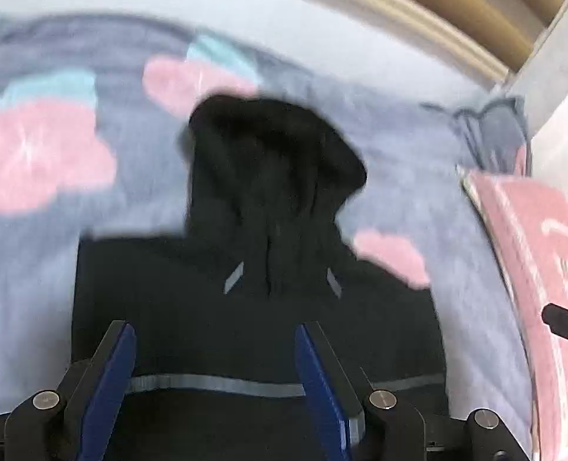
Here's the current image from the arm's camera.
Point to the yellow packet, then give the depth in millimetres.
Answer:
no yellow packet in this image
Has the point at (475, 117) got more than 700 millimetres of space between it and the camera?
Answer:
yes
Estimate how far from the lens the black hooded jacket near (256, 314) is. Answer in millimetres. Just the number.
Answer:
384
